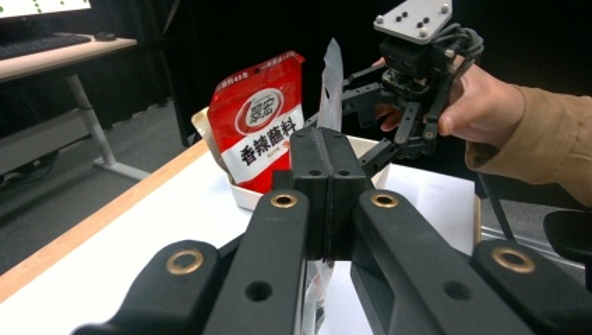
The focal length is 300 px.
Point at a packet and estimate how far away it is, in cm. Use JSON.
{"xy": [256, 116], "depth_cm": 42.9}
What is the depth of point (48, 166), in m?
1.85
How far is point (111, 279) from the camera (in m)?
0.39
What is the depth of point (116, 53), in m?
1.15
